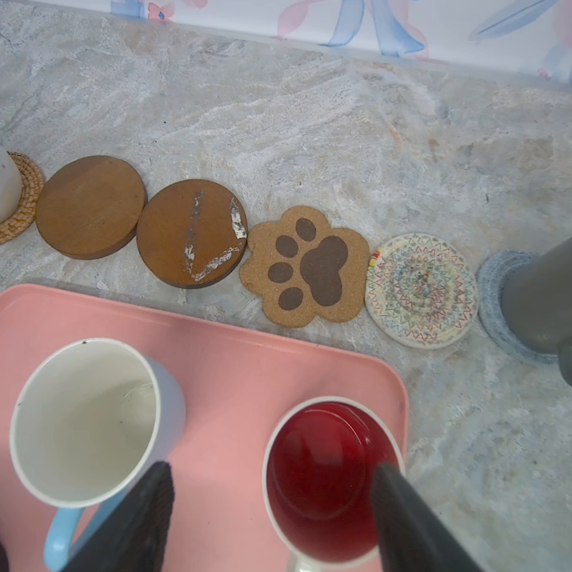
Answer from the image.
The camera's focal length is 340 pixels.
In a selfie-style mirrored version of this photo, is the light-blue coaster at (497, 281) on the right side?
No.
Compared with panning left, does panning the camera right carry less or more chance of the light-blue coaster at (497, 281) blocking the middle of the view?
More.
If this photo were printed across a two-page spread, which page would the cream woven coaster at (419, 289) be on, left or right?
Right.
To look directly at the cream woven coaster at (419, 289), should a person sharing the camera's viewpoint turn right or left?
Right.
